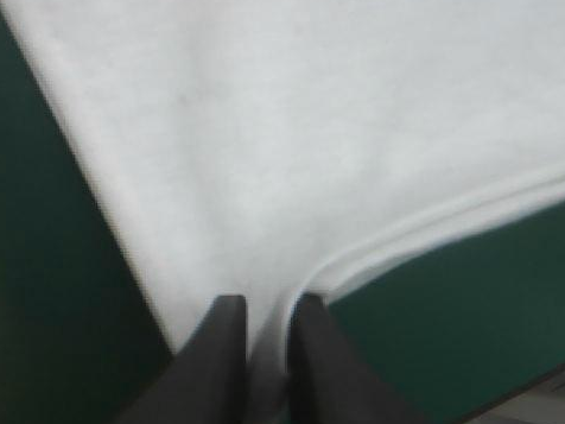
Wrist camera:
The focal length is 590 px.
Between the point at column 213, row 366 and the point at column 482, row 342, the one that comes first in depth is the point at column 213, row 366.
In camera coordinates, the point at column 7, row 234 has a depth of 0.133 metres.
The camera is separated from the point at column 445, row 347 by 0.163 metres.
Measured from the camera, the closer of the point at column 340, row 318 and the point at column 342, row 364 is the point at column 342, row 364.
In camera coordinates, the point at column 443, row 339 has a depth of 0.163 metres.
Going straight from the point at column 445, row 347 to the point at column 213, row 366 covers 0.093 metres.
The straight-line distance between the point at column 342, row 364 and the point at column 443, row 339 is 0.081 metres.
